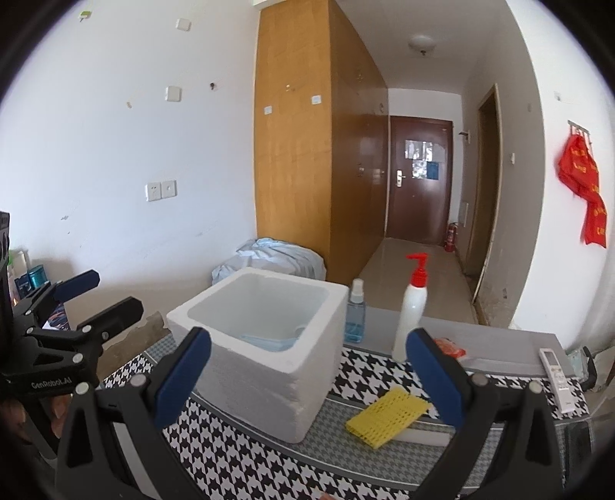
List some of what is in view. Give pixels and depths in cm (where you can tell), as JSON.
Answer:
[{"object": "blue spray bottle", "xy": [356, 312], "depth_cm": 41.8}, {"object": "yellow mesh sponge", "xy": [388, 417]}, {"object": "orange packet", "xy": [448, 348]}, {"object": "white foam box", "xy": [261, 346]}, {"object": "white remote", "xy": [554, 365]}]

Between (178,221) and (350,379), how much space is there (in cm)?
114.0

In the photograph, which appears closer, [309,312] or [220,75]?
[309,312]

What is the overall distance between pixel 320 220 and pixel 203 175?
0.77 metres

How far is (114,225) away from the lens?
0.77m

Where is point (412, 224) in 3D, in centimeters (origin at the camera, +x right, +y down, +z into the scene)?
(166.2, -58.8, 346.2)

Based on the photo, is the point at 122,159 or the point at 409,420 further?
the point at 122,159

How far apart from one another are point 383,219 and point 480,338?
319.1 centimetres

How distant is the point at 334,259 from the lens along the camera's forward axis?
1.63m

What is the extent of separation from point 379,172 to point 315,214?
1.75 m

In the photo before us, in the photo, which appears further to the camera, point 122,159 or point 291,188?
point 291,188

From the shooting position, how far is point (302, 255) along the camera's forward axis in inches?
57.75

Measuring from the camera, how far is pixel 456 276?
2350 millimetres

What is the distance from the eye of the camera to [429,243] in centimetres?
342.6

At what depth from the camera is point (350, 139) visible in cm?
155.2

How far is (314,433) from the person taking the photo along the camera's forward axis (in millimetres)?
255

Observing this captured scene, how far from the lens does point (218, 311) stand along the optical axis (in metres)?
0.31

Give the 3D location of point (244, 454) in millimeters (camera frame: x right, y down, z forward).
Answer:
(-81, 246, 218)
